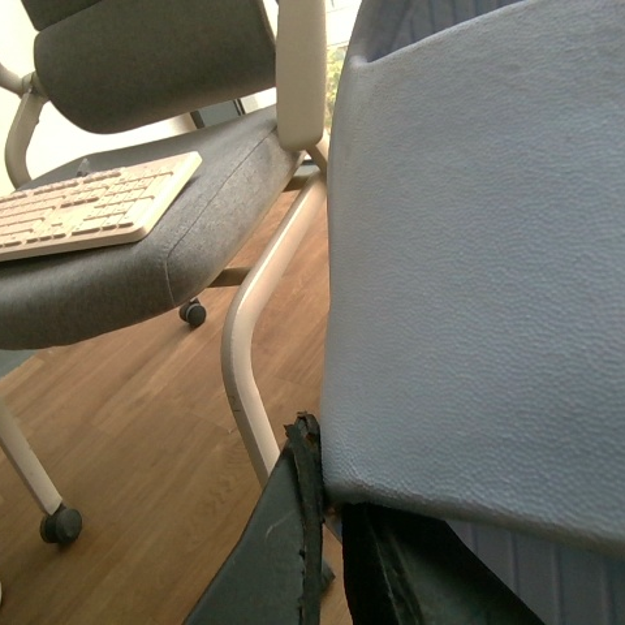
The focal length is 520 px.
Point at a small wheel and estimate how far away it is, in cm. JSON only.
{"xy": [60, 526], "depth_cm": 81.7}
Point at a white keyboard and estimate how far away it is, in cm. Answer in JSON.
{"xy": [5, 220], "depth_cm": 60.0}
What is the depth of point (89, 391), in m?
1.23
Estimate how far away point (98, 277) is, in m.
0.44
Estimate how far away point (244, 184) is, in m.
0.53
